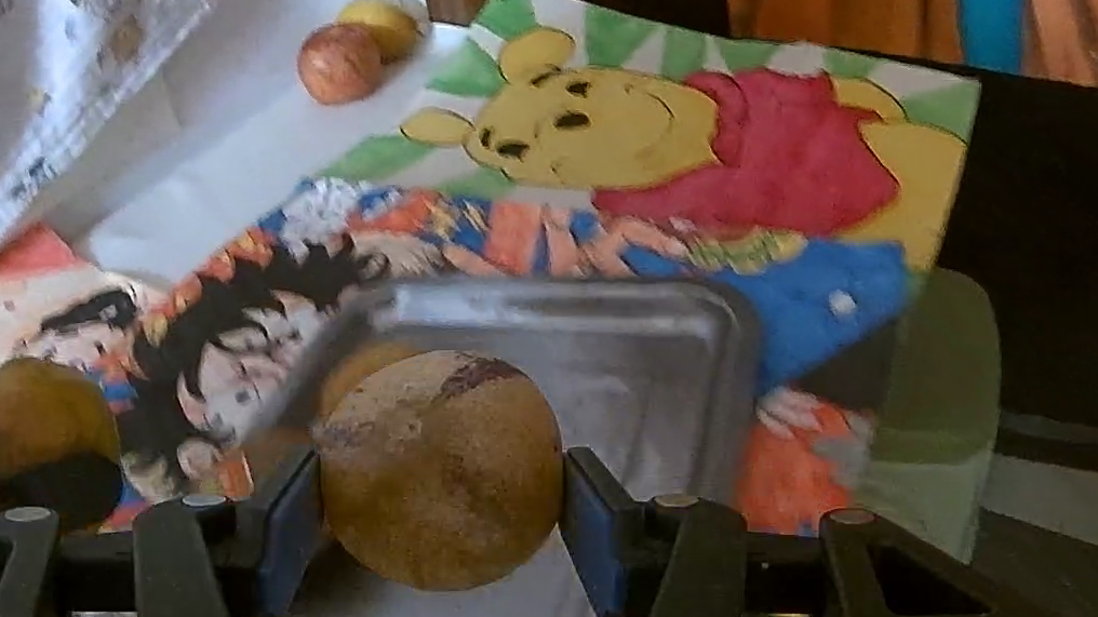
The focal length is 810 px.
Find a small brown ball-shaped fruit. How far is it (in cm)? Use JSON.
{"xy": [440, 452], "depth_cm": 12.4}
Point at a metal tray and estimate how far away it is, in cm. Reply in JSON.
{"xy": [644, 374], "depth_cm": 31.5}
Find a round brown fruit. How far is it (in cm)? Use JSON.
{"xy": [31, 413], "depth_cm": 19.0}
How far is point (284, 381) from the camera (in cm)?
36.1
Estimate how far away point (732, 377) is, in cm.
28.4
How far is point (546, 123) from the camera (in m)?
0.518
